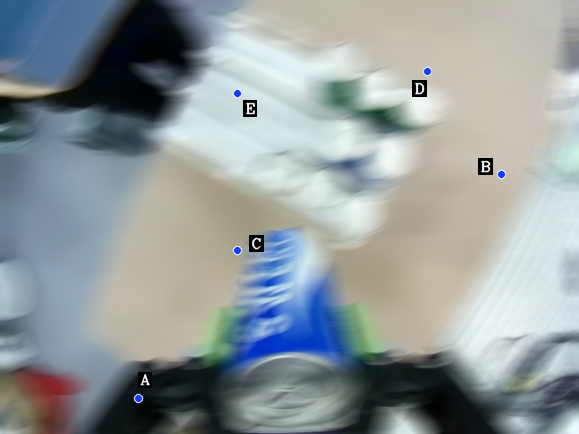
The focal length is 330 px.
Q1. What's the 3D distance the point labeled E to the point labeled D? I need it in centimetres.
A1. 31.8 centimetres

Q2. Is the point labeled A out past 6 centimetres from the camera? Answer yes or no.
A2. yes

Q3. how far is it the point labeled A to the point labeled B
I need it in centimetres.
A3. 56.1 centimetres

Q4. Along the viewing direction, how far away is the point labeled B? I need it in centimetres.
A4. 45.7 centimetres

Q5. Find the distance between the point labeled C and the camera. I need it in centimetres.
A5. 53.0 centimetres

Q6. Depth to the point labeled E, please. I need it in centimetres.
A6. 50.9 centimetres

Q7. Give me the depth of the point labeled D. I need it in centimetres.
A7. 46.5 centimetres

